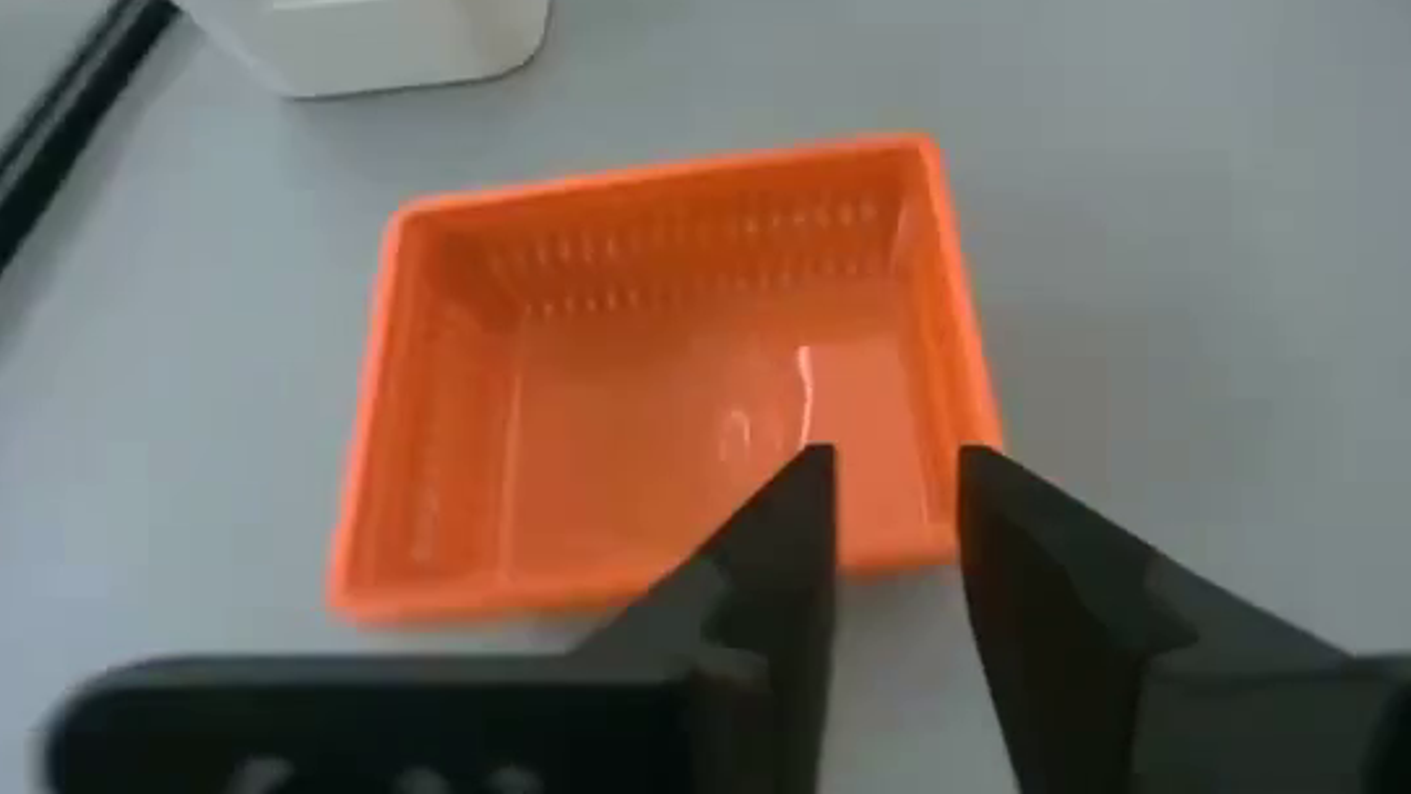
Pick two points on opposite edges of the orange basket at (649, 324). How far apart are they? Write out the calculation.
Actual size ≈ 15.2 cm
Edges: (359, 415), (977, 342)
Apparent size = √((977 - 359)² + (415 - 342)²) = 622 px
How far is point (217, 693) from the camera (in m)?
0.035
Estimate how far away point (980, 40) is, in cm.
34.0
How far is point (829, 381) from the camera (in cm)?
27.3
